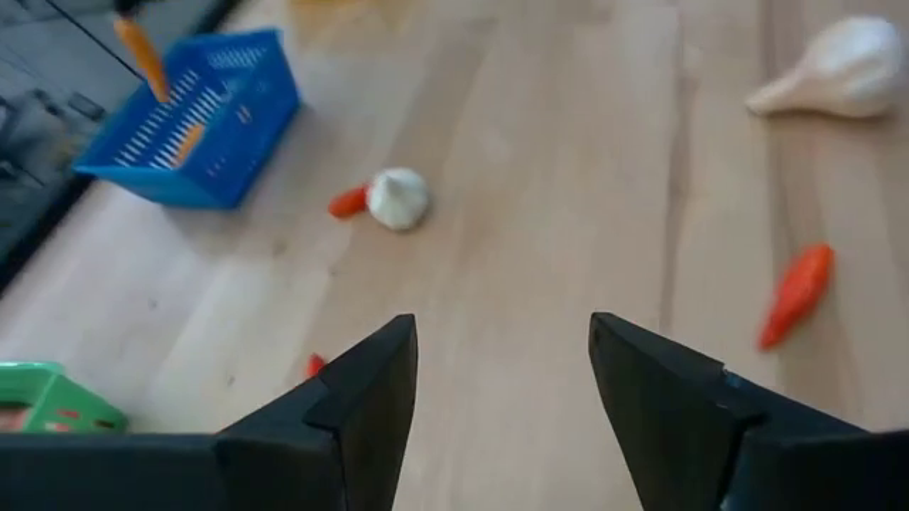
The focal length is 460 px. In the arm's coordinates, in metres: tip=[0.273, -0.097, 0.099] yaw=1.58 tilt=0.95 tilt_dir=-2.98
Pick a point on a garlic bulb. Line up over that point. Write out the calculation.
Garlic bulb: at (844, 80)
Going straight down, the gripper lands at: (538, 442)
Offset right in the picture ~ 0.167 m
Offset up in the picture ~ 0.151 m
Picture right, in the arm's axes = (cos(yaw), sin(yaw)) = (cos(1.58), sin(1.58)) = (-0.009, 1.000)
Picture up, in the arm's axes = (-sin(yaw), cos(yaw)) = (-1.000, -0.009)
Move = offset right * picture right + offset up * picture up = 0.167 * (-0.009, 1.000) + 0.151 * (-1.000, -0.009) = (-0.153, 0.166) m
Target = tip + move = (0.273, -0.097) + (-0.153, 0.166) = (0.120, 0.069) m
Length of the move = sqrt((-0.153)**2 + 0.166**2) = 0.226 m
Lined up before moving (within 0.02 m)? 0.226 >= 0.02, so no
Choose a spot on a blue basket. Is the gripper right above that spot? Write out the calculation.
Blue basket: at (229, 71)
Going straight down, the gripper lands at: (538, 442)
Offset right in the picture ~ -0.239 m
Offset up in the picture ~ 0.319 m
Picture right, in the arm's axes = (cos(yaw), sin(yaw)) = (cos(1.58), sin(1.58)) = (-0.009, 1.000)
Picture up, in the arm's axes = (-sin(yaw), cos(yaw)) = (-1.000, -0.009)
Move = offset right * picture right + offset up * picture up = -0.239 * (-0.009, 1.000) + 0.319 * (-1.000, -0.009) = (-0.317, -0.242) m
Target = tip + move = (0.273, -0.097) + (-0.317, -0.242) = (-0.044, -0.339) m
Length of the move = sqrt((-0.317)**2 + (-0.242)**2) = 0.399 m
Lined up (within 0.02 m)? 0.399 >= 0.02, so no
